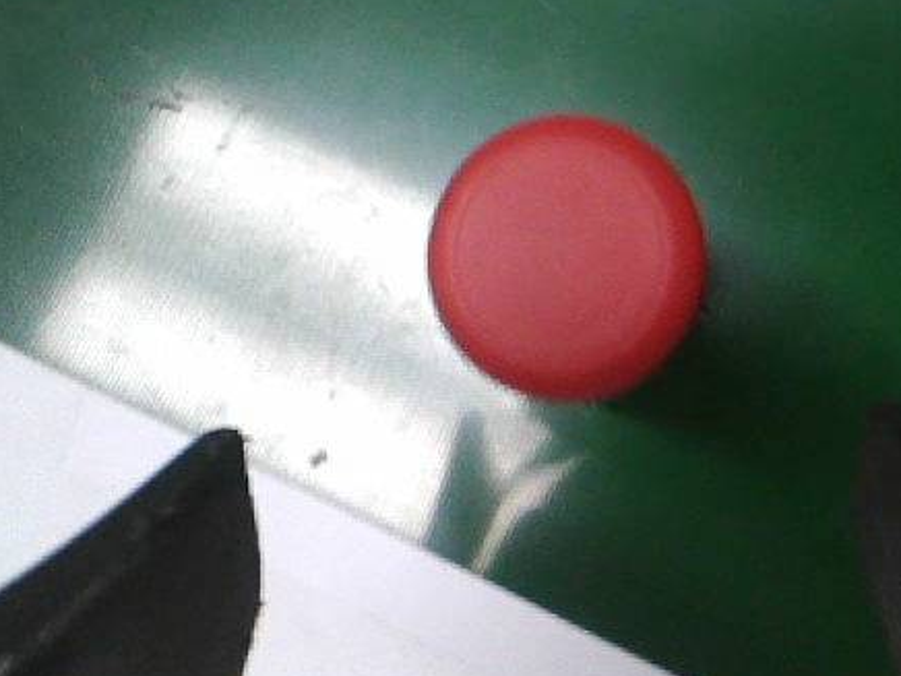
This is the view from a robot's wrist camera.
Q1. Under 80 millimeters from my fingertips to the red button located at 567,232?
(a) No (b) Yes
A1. b

